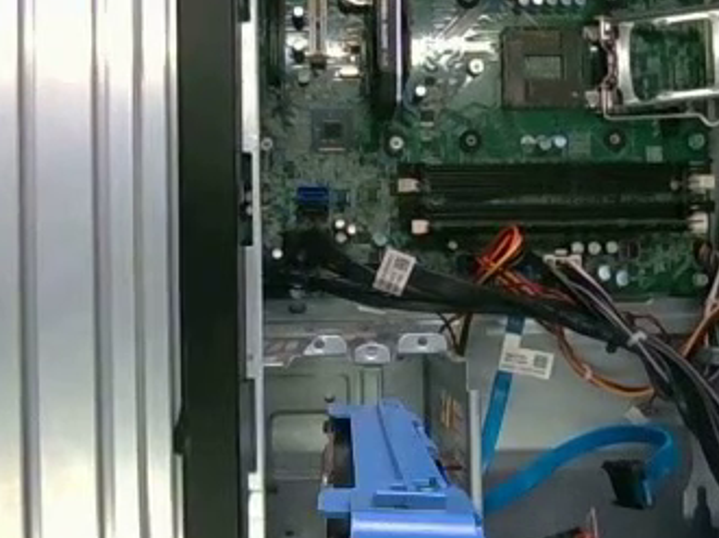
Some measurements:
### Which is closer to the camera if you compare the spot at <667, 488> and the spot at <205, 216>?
The spot at <205, 216>.

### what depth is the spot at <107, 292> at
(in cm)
About 45.8 cm.

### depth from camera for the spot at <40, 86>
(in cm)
About 45.6 cm.

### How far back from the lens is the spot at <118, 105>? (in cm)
About 45.7 cm.

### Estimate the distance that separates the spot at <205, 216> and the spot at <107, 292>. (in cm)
About 19.5 cm.

